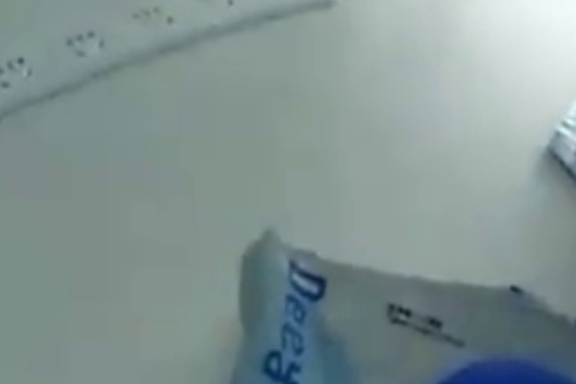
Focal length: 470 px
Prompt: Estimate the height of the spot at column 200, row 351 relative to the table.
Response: 0.0 centimetres.

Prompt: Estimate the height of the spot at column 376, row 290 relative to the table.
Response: 1.6 centimetres.

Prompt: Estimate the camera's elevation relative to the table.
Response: 14.3 centimetres.

